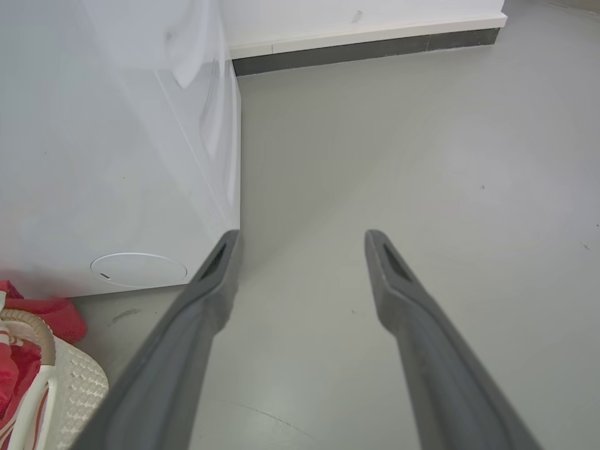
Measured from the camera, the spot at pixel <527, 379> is 14.9 inches away.
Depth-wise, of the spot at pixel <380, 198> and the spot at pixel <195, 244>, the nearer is the spot at pixel <195, 244>.
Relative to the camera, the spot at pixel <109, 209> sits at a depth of 11.4 inches.
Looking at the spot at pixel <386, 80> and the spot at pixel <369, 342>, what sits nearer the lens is the spot at pixel <369, 342>.
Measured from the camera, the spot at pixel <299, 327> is 17.3 inches away.
